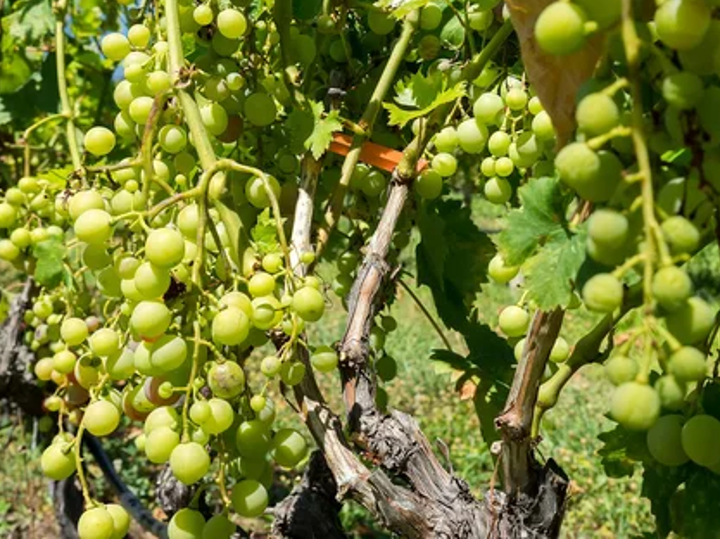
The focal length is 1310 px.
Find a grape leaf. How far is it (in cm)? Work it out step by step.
Pixel: (534, 220)
Opposite edges: (508, 263), (558, 180)
Apparent size = sqrt((558 - 508)^2 + (263 - 180)^2) = 97 px
True size ≈ 3.1 cm
Depth = focal length * true size / apparent size = 1310 * 3.1 / 97 = 41.9 cm
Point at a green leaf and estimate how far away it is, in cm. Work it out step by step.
Pixel: (460, 282)
Opposite edges: (434, 204), (503, 384)
Apparent size = sqrt((503 - 434)^2 + (384 - 204)^2) = 193 px
True size ≈ 9.6 cm
Depth = focal length * true size / apparent size = 1310 * 9.6 / 193 = 65.2 cm
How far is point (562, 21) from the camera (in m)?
0.331
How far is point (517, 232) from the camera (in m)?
0.423
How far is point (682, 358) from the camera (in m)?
0.331
